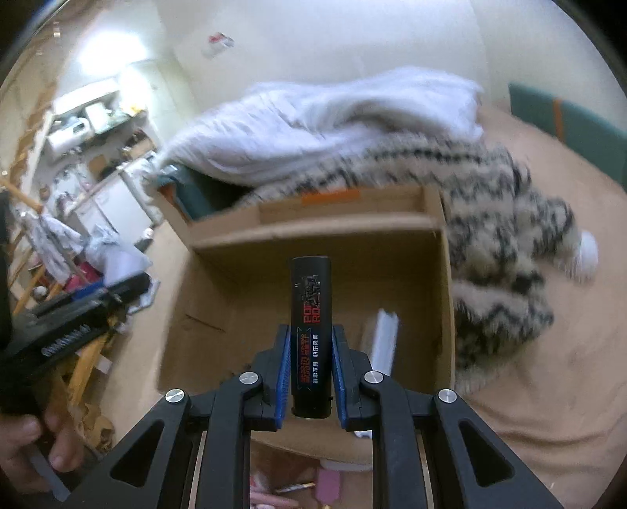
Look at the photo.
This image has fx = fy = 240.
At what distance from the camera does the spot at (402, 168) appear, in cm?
roughly 36.9 cm
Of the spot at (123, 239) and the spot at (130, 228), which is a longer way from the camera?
the spot at (130, 228)
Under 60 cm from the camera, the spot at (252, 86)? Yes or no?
no
